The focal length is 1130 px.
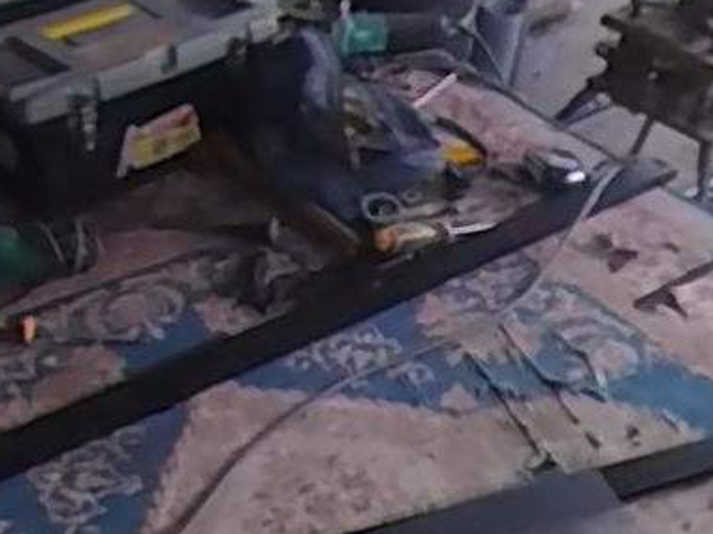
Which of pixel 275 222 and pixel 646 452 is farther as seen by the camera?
pixel 275 222

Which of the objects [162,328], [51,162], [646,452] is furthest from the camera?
[51,162]

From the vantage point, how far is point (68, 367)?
47.56 inches

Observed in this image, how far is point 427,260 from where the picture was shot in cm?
138.0

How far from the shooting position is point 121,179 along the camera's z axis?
1.436 meters

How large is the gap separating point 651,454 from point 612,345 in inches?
6.84

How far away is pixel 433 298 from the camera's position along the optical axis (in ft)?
4.313

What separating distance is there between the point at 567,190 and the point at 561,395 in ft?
1.312

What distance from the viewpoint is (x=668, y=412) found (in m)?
1.185

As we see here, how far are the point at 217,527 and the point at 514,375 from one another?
375mm

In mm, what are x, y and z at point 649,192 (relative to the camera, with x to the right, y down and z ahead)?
(392, -99, 1539)

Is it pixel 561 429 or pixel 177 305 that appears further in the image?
pixel 177 305

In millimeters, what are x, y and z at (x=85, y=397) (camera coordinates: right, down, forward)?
(-282, 136, 1167)

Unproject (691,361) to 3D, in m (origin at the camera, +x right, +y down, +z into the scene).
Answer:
(0.366, 0.104, 1.261)

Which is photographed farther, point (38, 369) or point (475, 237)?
point (475, 237)

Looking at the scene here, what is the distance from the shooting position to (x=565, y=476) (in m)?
1.103

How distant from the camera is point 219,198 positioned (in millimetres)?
1480

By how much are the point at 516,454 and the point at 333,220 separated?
417 millimetres

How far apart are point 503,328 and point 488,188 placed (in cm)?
29.9

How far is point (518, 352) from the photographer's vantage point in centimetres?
125.9

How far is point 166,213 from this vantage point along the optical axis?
1.431 m

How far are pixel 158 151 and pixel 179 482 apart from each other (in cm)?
53.7

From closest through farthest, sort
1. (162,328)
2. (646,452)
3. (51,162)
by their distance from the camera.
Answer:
1. (646,452)
2. (162,328)
3. (51,162)
